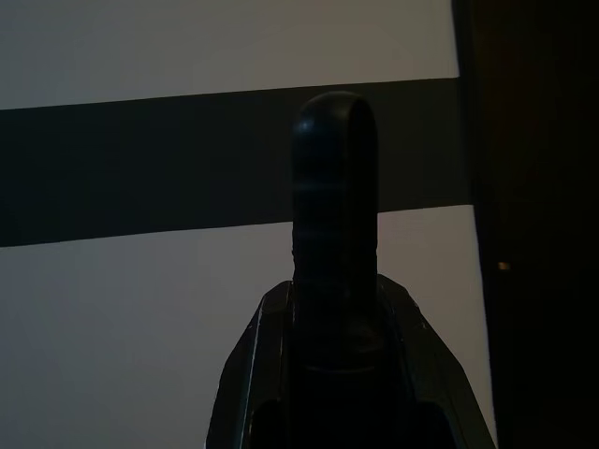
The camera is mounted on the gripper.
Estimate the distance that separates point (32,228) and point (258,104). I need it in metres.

0.341

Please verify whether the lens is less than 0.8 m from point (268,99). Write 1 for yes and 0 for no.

1

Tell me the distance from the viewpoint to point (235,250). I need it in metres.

0.507

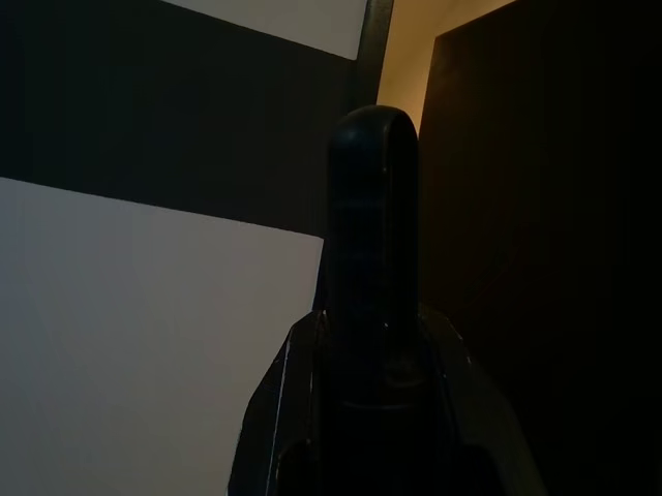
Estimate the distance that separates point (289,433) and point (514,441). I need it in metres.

0.033

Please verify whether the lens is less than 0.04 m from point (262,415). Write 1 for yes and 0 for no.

0

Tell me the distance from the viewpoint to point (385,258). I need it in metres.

0.070

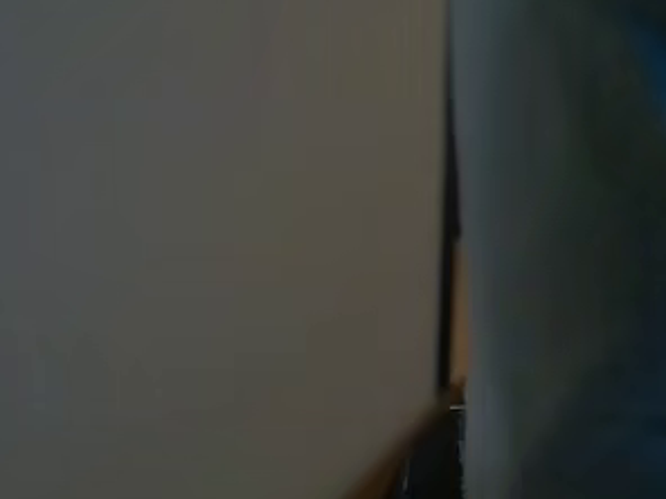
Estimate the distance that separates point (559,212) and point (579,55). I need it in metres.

0.008

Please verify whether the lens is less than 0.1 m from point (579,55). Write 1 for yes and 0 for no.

1

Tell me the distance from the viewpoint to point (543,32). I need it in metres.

0.045

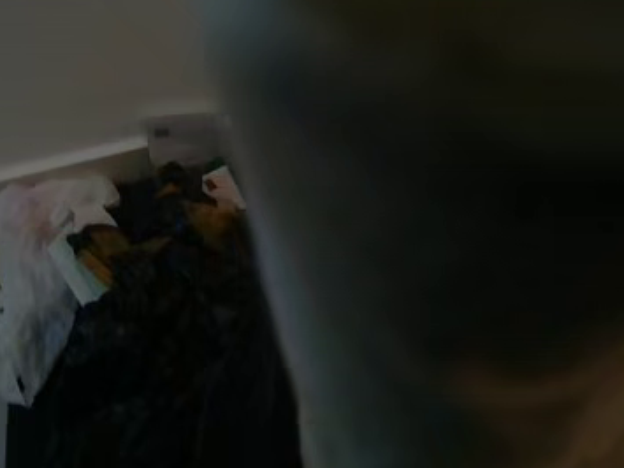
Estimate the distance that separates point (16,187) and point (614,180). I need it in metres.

0.797

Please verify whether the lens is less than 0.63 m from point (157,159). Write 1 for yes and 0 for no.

0

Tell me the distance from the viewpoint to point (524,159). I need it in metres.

0.062

